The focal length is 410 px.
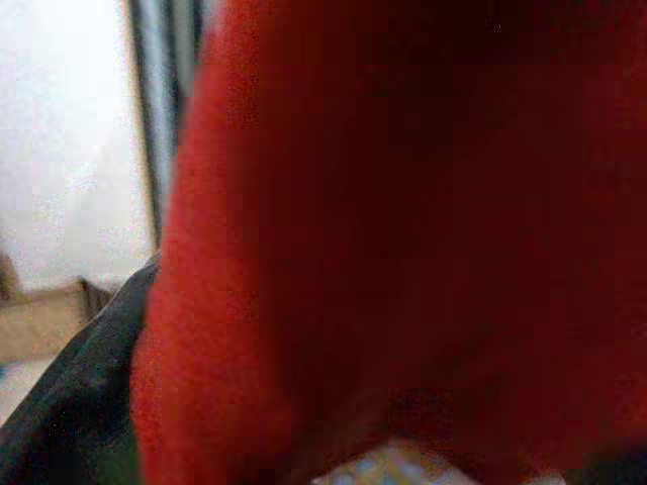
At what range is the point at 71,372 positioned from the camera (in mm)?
53

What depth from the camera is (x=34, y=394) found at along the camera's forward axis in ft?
0.17

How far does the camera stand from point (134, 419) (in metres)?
0.06

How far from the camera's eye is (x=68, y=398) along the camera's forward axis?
5.2 cm

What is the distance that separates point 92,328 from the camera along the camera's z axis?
6.6 centimetres

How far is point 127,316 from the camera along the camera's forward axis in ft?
0.21

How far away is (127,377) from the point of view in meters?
0.06

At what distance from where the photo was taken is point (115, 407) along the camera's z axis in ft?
0.19
